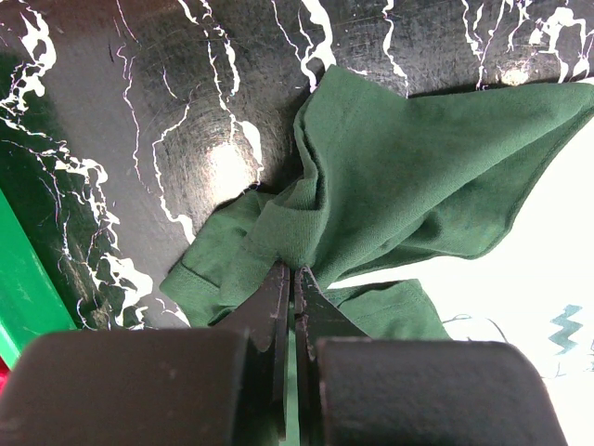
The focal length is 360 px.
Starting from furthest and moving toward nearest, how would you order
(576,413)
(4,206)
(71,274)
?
(71,274)
(4,206)
(576,413)

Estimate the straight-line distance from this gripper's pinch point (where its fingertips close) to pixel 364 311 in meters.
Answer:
0.111

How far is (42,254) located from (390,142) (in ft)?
0.774

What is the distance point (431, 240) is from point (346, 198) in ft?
0.182

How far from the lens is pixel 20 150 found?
0.216 m

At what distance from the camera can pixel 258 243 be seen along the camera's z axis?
0.146 m

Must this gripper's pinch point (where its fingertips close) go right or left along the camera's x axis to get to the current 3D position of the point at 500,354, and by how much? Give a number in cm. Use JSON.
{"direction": "right", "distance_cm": 2.0}

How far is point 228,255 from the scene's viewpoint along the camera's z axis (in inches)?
9.31

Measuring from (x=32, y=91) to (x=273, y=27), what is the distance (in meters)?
0.142

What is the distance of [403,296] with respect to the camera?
0.238 m

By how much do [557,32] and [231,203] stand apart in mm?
212

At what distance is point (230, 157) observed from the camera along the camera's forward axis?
22.2 cm

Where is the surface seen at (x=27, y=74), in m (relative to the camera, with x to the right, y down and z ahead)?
(-0.152, -0.085, 0.201)

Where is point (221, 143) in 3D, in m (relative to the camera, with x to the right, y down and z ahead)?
(-0.047, -0.050, 0.218)

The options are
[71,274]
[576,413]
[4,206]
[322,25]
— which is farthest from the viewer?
[71,274]

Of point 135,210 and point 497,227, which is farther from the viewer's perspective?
point 135,210

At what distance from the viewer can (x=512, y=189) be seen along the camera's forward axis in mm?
195

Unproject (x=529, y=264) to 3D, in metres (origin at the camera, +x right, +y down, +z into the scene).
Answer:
(0.157, 0.026, 0.243)

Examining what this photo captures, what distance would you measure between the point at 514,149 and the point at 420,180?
0.050m

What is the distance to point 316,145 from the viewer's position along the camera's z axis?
0.179 m

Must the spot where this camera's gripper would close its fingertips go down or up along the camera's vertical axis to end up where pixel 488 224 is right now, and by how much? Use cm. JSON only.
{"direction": "up", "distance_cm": 2.0}

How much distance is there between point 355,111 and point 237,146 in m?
0.075

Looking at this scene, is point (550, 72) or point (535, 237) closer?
point (550, 72)

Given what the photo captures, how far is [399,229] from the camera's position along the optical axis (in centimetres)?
17.1

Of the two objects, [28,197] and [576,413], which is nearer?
[576,413]

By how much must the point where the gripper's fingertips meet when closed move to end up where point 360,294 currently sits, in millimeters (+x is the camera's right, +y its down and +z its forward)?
(42, 24, 83)

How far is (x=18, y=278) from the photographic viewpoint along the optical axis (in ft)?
0.708
